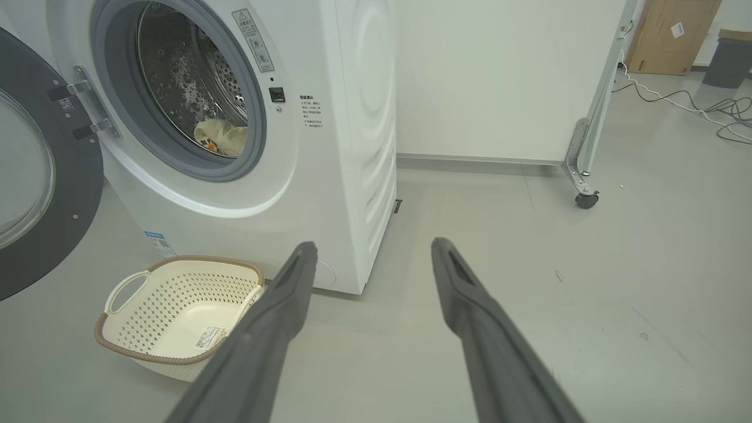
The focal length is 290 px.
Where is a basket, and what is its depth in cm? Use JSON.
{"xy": [171, 325], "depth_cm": 67.4}
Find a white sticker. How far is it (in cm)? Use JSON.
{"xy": [212, 329], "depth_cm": 66.1}
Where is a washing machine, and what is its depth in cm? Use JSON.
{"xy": [225, 94], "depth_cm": 74.6}
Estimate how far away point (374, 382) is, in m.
0.553
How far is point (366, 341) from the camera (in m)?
0.620
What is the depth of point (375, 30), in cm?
53.4
